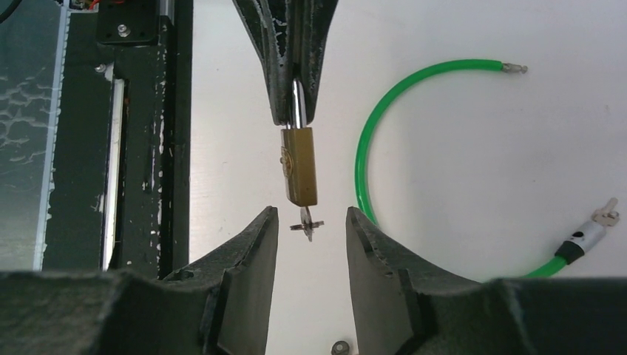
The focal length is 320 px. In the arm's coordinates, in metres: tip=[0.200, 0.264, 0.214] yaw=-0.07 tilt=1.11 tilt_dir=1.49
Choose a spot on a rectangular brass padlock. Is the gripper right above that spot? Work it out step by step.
Rectangular brass padlock: pixel (296, 149)
Going straight down, the gripper lands at: (312, 213)
Error right in the picture ≈ -0.007 m
Error up in the picture ≈ 0.022 m
Picture right, in the arm's axes = (cos(yaw), sin(yaw)) = (cos(-0.07), sin(-0.07)) = (0.998, -0.070)
Picture up, in the arm's axes = (-sin(yaw), cos(yaw)) = (0.070, 0.998)
Move = error right · picture right + error up · picture up = -0.007 · (0.998, -0.070) + 0.022 · (0.070, 0.998) = (-0.005, 0.022) m
New position = tip + move = (0.200, 0.264) + (-0.005, 0.022) = (0.195, 0.286) m
Distance to move = √((-0.005)² + 0.022²) = 0.023 m
Lined up (within 0.02 m)? 0.023 ≥ 0.02, so no
